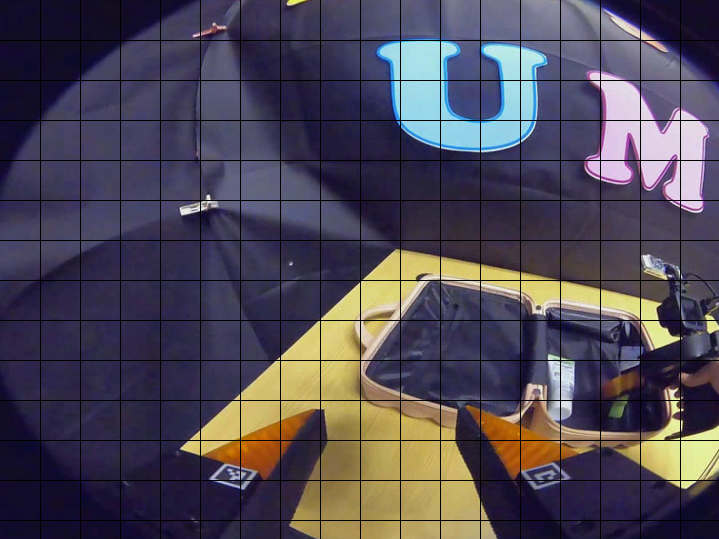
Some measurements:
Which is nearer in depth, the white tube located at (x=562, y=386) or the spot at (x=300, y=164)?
The white tube located at (x=562, y=386).
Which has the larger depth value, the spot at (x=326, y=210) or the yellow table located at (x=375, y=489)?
The spot at (x=326, y=210).
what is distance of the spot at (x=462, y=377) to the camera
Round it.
Approx. 31 centimetres.
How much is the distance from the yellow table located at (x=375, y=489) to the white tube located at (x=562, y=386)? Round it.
Approx. 30 centimetres.
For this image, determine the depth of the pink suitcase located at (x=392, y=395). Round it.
Approx. 30 centimetres.
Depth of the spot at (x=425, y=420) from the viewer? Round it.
Approx. 31 centimetres.
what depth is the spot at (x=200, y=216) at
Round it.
Approx. 53 centimetres.
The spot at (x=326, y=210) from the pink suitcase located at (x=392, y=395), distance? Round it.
Approx. 56 centimetres.
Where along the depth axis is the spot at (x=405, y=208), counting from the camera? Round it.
Approx. 66 centimetres.
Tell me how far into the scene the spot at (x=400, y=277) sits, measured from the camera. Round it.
Approx. 67 centimetres.
